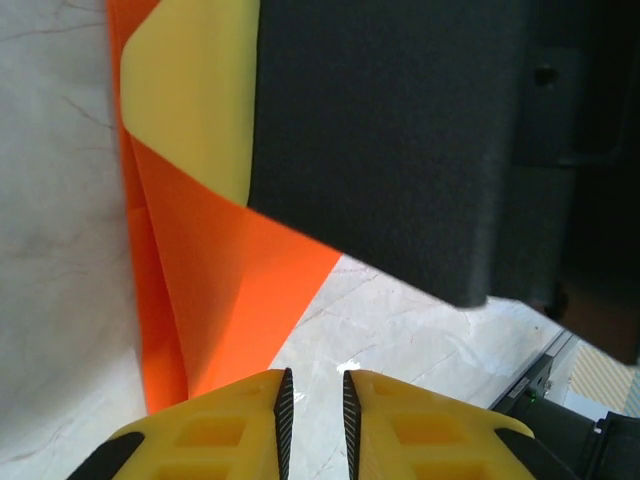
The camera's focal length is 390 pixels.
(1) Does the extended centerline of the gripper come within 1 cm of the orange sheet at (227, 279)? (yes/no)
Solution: No
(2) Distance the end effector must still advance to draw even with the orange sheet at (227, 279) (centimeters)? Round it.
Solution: About 3 cm
